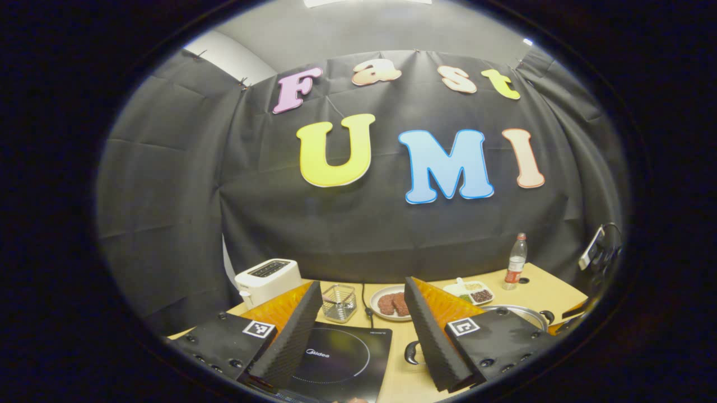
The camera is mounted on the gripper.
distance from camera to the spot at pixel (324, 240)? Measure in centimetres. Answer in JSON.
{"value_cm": 72.2}
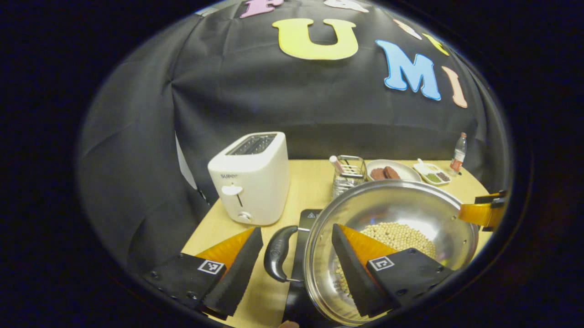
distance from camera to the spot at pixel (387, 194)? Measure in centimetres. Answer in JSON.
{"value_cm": 21.1}
